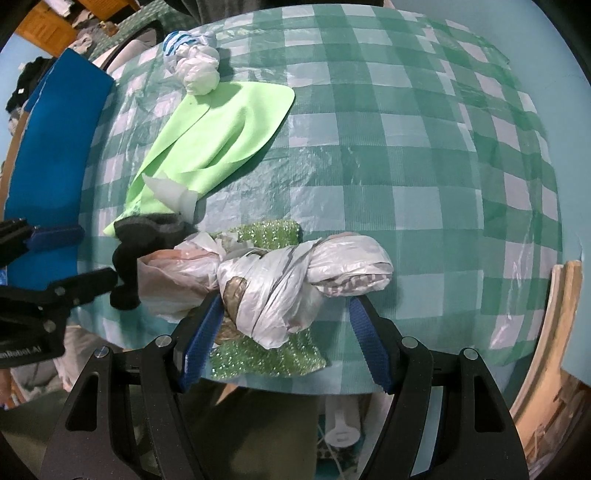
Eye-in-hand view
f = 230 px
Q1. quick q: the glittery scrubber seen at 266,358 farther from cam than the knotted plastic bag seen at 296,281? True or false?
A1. True.

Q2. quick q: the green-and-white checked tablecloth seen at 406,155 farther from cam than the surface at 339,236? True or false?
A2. True.

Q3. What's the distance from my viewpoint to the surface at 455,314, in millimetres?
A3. 124 mm.

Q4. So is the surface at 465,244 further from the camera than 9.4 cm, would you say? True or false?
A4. True.

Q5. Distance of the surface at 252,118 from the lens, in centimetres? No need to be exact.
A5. 16 cm.

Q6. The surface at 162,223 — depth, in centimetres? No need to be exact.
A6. 15 cm.

